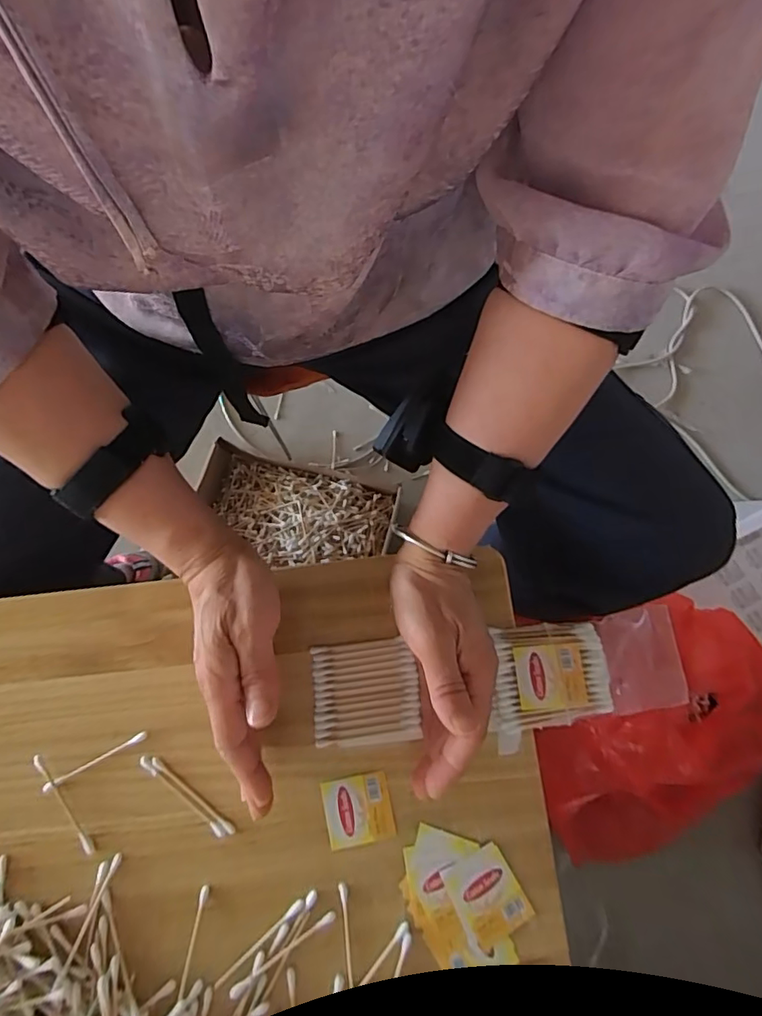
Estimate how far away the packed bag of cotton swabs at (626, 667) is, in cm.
36.8
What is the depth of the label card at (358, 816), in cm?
35.6
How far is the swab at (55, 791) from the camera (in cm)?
35.6
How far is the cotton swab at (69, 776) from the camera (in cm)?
36.4
